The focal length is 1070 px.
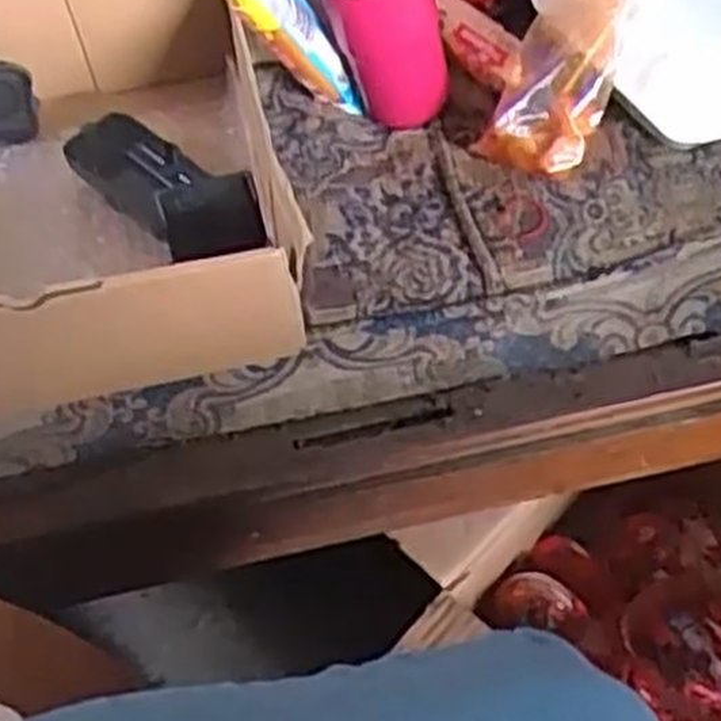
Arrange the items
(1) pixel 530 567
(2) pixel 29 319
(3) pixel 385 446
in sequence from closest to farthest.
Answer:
(2) pixel 29 319 → (3) pixel 385 446 → (1) pixel 530 567

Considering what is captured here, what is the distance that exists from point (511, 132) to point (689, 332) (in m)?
0.169

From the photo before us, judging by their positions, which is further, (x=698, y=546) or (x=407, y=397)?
(x=698, y=546)

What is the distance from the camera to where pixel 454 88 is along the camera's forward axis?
0.723 metres

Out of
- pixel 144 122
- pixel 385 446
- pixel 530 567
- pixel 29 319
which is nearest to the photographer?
pixel 29 319

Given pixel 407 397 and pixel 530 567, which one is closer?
pixel 407 397

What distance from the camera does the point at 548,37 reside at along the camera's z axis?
2.153ft

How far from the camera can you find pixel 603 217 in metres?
0.653

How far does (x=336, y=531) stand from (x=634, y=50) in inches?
13.90

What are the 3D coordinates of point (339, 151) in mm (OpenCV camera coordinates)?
(-14, -141, 712)

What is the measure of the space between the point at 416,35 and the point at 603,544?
0.420m

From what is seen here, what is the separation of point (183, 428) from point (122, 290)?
0.428 feet

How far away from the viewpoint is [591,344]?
0.644 metres

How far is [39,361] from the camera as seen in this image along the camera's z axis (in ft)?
1.818

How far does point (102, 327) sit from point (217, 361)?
0.242ft

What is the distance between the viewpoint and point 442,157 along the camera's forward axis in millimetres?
705

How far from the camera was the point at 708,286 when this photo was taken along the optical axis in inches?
25.27

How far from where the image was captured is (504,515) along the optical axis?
761 millimetres

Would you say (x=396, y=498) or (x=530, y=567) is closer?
(x=396, y=498)

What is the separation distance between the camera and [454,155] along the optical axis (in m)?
0.705

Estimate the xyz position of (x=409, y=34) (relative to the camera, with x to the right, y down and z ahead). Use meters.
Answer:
(0.031, -0.203, 0.655)

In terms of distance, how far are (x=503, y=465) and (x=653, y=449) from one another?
102mm

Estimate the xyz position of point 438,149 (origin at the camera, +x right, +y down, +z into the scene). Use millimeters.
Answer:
(52, -141, 707)
